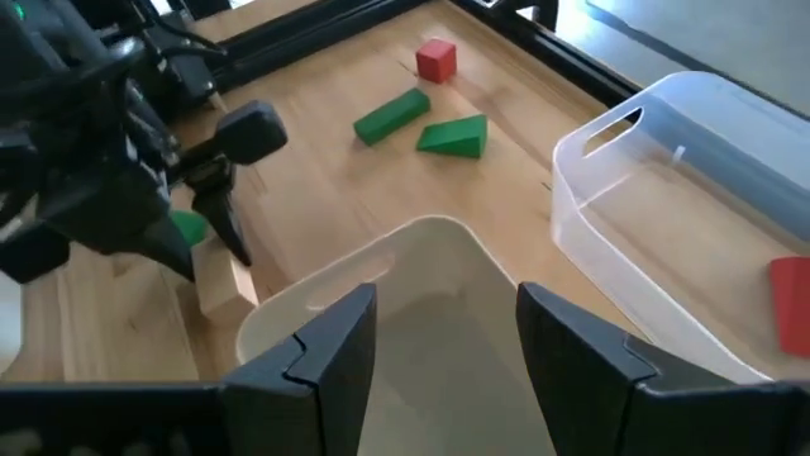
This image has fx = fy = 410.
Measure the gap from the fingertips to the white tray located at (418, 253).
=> ~150 millimeters
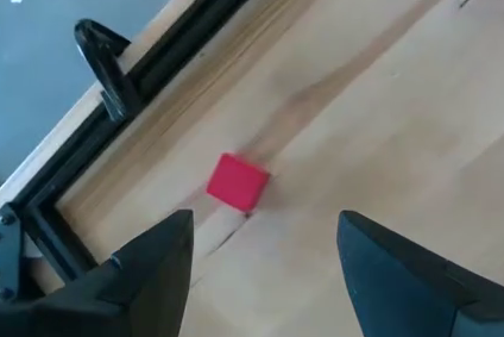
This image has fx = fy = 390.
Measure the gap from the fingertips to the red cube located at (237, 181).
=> ~138 millimeters
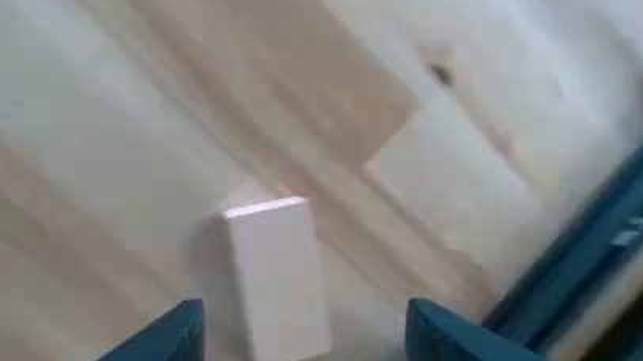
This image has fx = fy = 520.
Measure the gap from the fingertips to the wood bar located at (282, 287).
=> ~84 millimeters
